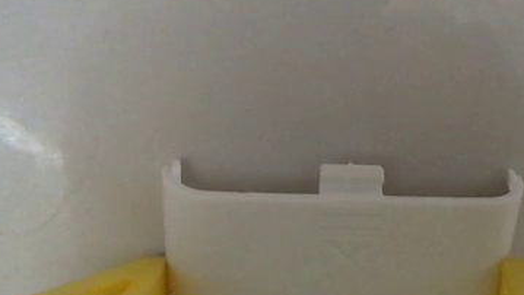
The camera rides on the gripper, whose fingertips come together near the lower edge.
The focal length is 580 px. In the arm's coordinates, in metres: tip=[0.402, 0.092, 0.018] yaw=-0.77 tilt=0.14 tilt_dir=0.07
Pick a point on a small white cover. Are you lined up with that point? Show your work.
Small white cover: pixel (334, 275)
Spot straight below the gripper: (332, 288)
Offset right in the picture ≈ -0.001 m
Offset up in the picture ≈ 0.008 m
Picture right, in the arm's axes = (cos(yaw), sin(yaw)) = (cos(-0.77), sin(-0.77)) = (0.718, -0.696)
Picture up, in the arm's axes = (-sin(yaw), cos(yaw)) = (0.696, 0.718)
Move = offset right × picture right + offset up × picture up = -0.001 × (0.718, -0.696) + 0.008 × (0.696, 0.718) = (0.005, 0.006) m
New position = tip + move = (0.402, 0.092) + (0.005, 0.006) = (0.407, 0.098) m
Length of the move = √(0.005² + 0.006²) = 0.008 m
Lined up (within 0.02 m)? 0.008 < 0.02, so yes
